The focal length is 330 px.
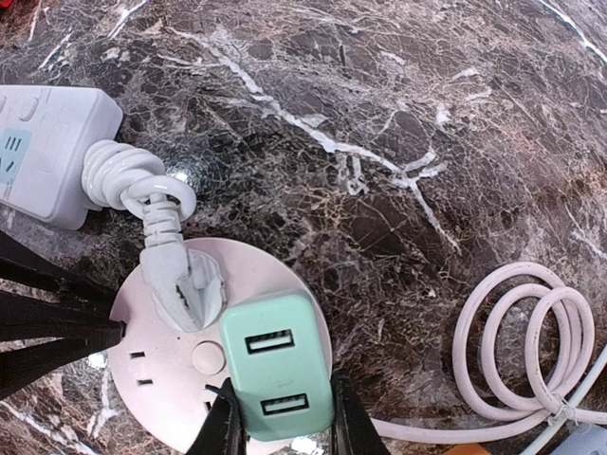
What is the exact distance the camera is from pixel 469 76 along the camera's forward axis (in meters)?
0.170

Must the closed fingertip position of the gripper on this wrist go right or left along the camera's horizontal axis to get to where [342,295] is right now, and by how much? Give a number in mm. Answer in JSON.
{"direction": "right", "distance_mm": 23}

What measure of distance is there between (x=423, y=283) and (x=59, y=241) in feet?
0.684

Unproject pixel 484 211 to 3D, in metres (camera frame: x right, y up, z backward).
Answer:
(0.103, 0.009, -0.157)

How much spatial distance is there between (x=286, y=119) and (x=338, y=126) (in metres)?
0.028

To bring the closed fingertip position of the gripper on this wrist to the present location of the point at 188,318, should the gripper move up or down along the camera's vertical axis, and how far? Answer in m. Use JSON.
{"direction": "up", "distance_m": 0.019}

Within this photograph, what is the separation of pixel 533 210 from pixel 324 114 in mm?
135

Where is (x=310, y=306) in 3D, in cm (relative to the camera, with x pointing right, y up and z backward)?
(0.4, -2.0, -8.2)

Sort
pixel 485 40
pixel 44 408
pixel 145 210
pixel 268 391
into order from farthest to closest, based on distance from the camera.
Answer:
pixel 485 40
pixel 44 408
pixel 145 210
pixel 268 391

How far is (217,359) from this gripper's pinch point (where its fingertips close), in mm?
41

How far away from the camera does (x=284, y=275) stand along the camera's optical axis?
128 millimetres

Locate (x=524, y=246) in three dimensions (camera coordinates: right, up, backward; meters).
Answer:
(0.131, -0.011, -0.153)

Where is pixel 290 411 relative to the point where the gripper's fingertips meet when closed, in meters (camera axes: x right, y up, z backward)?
(-0.001, 0.004, 0.018)

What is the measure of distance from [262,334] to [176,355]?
0.065 m

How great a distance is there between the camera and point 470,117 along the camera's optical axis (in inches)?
6.53

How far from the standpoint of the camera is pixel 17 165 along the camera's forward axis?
0.454 feet

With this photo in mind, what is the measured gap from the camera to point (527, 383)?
0.458 feet

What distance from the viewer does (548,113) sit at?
165 mm

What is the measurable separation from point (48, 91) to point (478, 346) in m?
0.285

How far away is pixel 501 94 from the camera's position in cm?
16.8

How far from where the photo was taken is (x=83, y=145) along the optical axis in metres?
0.140

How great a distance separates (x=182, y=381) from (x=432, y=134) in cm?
17.6

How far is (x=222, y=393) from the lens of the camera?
0.079 metres

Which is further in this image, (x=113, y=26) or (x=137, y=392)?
(x=113, y=26)

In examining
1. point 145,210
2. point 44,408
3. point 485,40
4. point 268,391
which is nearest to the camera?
point 268,391

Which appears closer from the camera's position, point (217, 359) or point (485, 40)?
point (217, 359)

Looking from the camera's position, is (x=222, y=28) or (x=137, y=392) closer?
(x=137, y=392)
